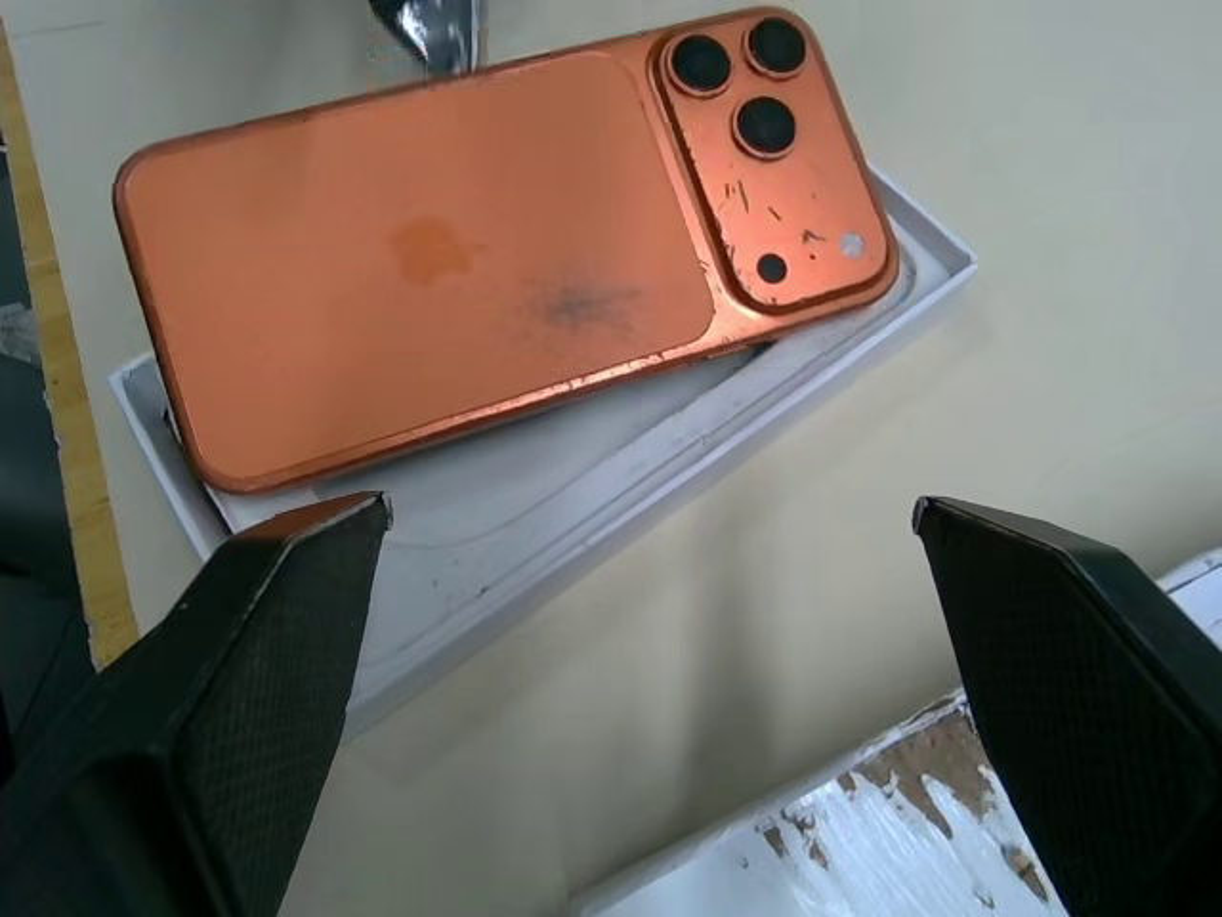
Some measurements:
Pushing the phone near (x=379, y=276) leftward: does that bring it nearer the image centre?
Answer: No
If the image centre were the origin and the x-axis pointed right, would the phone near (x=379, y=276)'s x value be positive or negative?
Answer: Negative
